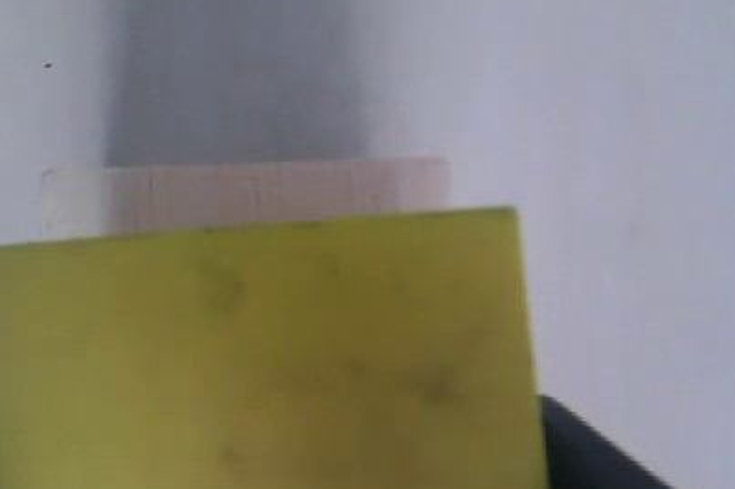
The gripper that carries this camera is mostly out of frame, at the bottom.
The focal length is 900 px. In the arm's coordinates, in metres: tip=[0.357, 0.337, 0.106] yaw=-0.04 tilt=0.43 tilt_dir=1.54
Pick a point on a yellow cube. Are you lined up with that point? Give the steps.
Yellow cube: at (263, 453)
Where the gripper would land: (272, 468)
Gap right in the image ≈ -0.001 m
Gap up in the image ≈ 0.006 m
Image right, in the arm's axes = (cos(yaw), sin(yaw)) = (cos(-0.04), sin(-0.04)) = (0.999, -0.040)
Image up, in the arm's axes = (-sin(yaw), cos(yaw)) = (0.040, 0.999)
Move = gap right × image right + gap up × image up = -0.001 × (0.999, -0.040) + 0.006 × (0.040, 0.999) = (-0.001, 0.006) m
New position = tip + move = (0.357, 0.337) + (-0.001, 0.006) = (0.356, 0.343) m
Length of the move = √((-0.001)² + 0.006²) = 0.006 m
Lined up (within 0.02 m)? 0.006 < 0.02, so yes
